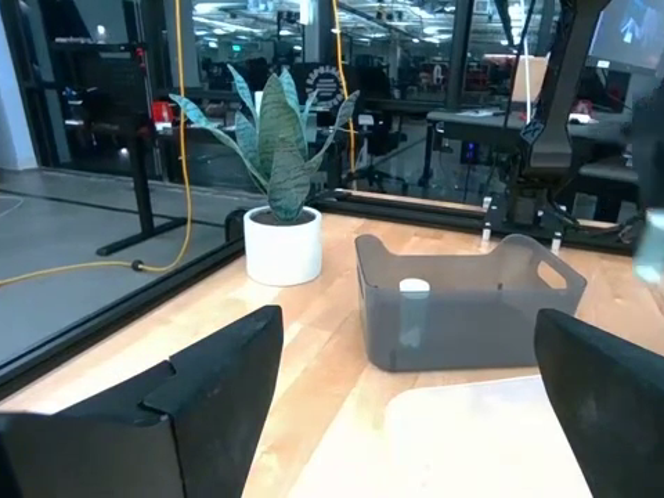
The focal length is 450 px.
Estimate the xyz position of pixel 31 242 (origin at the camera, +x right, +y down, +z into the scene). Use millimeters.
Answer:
(-1752, -35, 2762)

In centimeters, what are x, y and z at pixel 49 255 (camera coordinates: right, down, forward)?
(-154.8, 3.5, 258.7)

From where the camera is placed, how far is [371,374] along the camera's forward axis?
0.385 m

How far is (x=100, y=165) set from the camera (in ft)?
13.087

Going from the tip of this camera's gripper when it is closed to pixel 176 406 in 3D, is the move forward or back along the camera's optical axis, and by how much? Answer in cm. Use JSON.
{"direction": "back", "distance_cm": 4.5}

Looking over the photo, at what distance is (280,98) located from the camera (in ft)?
1.475

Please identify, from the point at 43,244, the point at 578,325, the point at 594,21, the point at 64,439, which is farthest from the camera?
the point at 43,244

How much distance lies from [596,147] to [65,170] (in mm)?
4573

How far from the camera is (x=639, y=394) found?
0.215 feet

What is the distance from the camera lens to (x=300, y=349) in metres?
0.424

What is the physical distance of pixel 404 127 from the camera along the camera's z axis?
9.307 ft

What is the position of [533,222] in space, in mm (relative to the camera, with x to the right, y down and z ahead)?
(325, -43, 696)

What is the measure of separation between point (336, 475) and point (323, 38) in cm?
336.8

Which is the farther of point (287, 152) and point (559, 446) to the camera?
point (287, 152)

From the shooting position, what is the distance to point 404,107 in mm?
2782

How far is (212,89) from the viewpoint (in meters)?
3.345

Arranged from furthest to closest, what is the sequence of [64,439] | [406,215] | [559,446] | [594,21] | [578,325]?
[406,215]
[594,21]
[559,446]
[578,325]
[64,439]

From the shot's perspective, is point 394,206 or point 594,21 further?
point 394,206

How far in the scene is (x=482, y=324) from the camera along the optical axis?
36.7cm

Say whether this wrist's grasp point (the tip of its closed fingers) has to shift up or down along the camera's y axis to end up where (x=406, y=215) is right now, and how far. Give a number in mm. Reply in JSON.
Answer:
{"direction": "up", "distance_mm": 80}

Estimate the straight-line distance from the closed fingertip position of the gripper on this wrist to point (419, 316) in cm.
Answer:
26.1

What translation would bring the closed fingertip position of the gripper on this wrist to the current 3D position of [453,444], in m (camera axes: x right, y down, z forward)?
(0.066, 0.118, 0.199)

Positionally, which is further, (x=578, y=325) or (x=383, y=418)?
(x=383, y=418)

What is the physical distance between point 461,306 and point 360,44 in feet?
9.371

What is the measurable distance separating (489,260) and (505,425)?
22.1cm

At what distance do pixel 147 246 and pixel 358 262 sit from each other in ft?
8.485

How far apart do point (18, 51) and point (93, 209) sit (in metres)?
1.403
